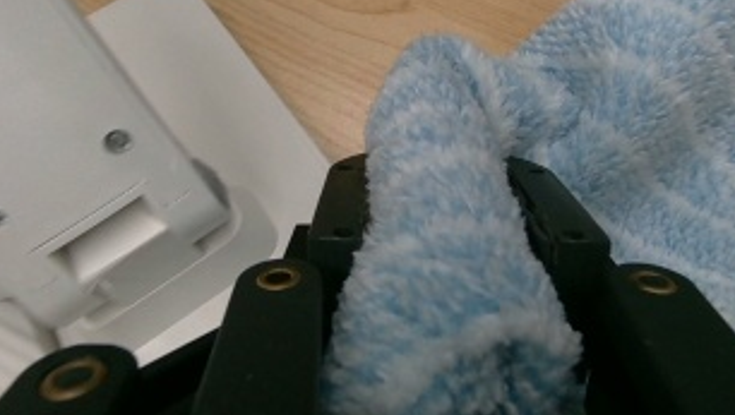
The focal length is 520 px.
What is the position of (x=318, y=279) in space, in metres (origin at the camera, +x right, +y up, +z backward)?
(-0.007, -0.010, -0.072)

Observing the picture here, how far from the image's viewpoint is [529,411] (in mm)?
69

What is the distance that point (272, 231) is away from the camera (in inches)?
5.67

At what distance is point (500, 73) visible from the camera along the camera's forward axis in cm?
10.5

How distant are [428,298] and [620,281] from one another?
0.026 meters

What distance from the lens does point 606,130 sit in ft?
0.340

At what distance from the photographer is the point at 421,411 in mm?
63

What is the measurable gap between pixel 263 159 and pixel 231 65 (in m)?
0.037

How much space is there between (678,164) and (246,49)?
130 millimetres

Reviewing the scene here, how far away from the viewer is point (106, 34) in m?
0.179

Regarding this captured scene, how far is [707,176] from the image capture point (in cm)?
11.0

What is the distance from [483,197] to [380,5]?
114 mm

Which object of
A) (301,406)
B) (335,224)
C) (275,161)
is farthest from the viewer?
(275,161)

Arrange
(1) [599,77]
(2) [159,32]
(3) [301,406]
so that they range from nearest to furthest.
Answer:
1. (3) [301,406]
2. (1) [599,77]
3. (2) [159,32]

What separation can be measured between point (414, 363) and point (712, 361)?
32mm

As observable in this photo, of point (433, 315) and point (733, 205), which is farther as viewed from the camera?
point (733, 205)

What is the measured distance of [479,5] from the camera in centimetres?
16.5

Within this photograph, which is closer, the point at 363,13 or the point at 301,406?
the point at 301,406

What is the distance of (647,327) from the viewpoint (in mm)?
59

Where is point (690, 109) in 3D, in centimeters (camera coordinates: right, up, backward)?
(6.8, 2.1, -10.5)

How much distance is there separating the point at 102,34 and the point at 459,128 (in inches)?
5.84

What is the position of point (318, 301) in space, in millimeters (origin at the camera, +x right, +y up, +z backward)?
(-6, -12, -68)

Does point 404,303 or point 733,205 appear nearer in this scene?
point 404,303
